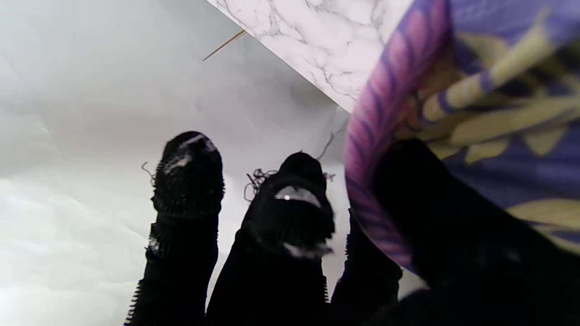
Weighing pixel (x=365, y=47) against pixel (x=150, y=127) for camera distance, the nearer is pixel (x=365, y=47).
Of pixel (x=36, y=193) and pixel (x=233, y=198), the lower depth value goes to pixel (x=36, y=193).
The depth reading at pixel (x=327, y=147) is 69 cm.
